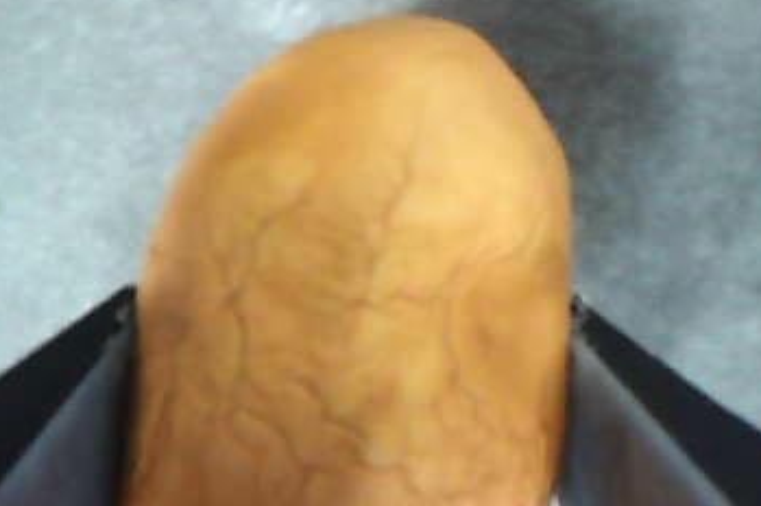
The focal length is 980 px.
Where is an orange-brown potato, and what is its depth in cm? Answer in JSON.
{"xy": [354, 288], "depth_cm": 9.6}
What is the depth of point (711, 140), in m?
0.149
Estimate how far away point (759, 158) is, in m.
0.148
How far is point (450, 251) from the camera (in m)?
0.099
